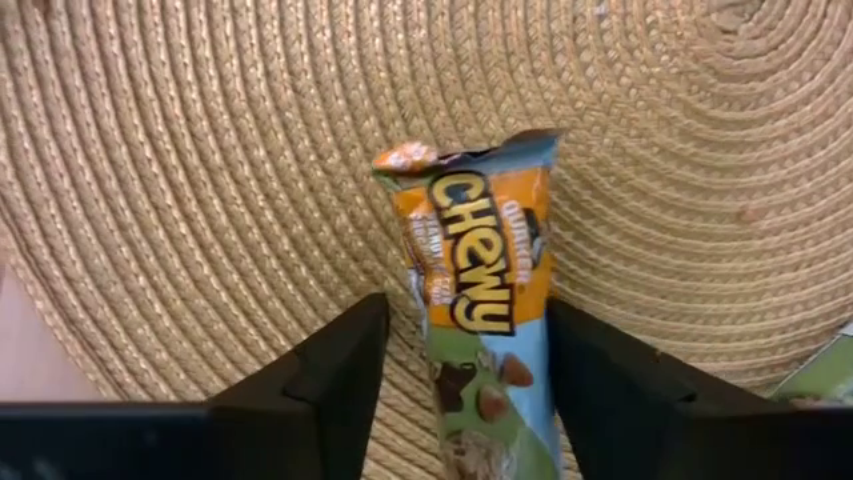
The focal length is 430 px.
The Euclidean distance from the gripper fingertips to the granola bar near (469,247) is 0.03 m.
